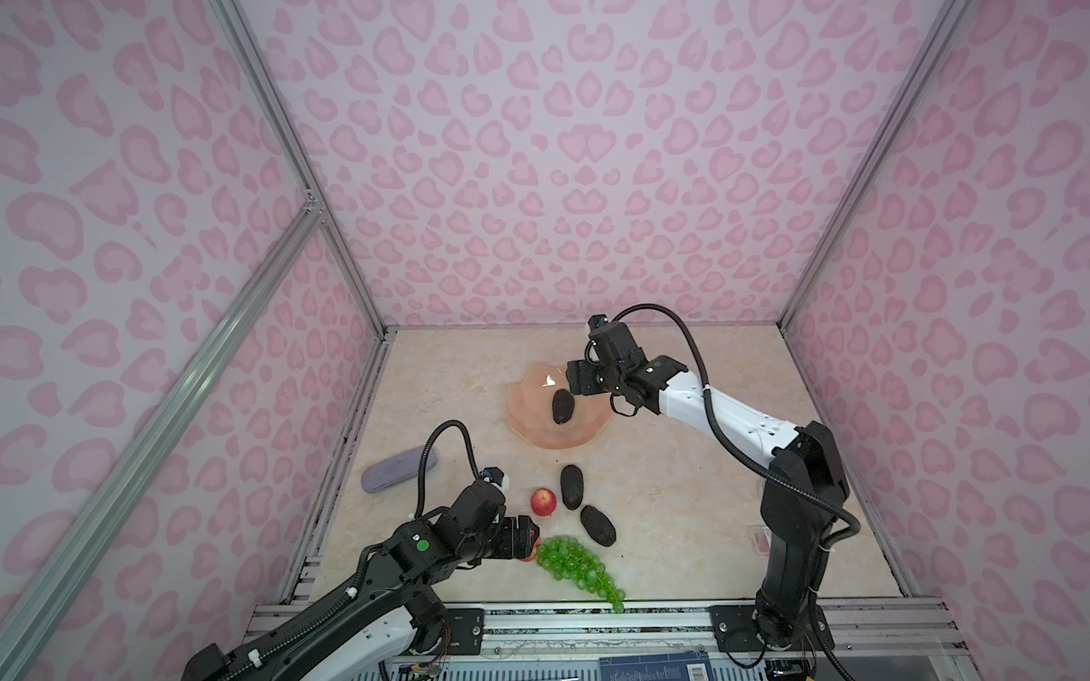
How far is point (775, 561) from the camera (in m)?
0.60
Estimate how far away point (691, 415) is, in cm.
59.0
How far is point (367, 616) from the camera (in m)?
0.50
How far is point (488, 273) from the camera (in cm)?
113.4
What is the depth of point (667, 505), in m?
0.90
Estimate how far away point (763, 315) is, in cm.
125.4
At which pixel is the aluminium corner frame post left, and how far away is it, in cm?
(361, 282), 113.2 cm
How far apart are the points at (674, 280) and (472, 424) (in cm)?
65.6
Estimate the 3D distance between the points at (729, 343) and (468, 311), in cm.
75.4
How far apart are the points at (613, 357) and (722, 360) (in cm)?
58.7
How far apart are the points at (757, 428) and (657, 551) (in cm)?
43.1
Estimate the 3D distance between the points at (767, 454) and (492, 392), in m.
0.73
